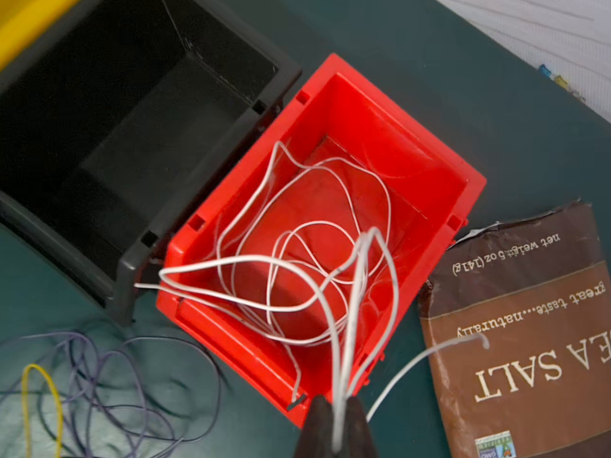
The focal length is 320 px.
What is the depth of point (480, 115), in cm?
30.6
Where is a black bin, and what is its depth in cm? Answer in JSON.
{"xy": [106, 131], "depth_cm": 23.9}
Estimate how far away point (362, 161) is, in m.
0.263
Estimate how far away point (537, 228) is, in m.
0.264
